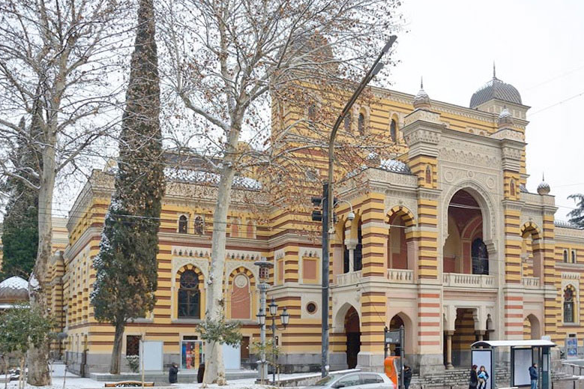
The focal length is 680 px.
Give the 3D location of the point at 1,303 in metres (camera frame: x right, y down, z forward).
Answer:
(-14.48, 5.47, 34.31)

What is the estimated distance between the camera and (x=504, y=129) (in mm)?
38322

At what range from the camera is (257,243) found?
40.4m

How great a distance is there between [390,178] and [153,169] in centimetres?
1178

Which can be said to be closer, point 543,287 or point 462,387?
point 462,387

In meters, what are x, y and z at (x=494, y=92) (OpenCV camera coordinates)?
(14.57, -7.34, 49.05)

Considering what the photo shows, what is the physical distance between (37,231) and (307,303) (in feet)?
66.7

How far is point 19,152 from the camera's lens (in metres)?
23.6

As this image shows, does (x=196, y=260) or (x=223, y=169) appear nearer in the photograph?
(x=223, y=169)

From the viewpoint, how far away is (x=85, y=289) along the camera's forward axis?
39265 mm

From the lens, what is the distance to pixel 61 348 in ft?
180

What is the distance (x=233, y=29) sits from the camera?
2334 centimetres

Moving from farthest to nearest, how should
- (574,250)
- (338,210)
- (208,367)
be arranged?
(574,250) → (338,210) → (208,367)

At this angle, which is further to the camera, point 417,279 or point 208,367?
point 417,279

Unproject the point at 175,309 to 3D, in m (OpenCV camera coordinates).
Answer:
(-6.40, 6.32, 37.68)

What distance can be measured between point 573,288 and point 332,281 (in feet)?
79.4

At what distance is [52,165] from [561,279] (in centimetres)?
4078

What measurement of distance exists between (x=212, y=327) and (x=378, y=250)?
43.8 ft

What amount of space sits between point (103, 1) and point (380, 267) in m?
18.4

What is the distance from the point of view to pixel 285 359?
1471 inches

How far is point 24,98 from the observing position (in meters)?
22.1

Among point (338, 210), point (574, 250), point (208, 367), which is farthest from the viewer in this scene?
point (574, 250)

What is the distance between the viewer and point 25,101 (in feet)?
72.3
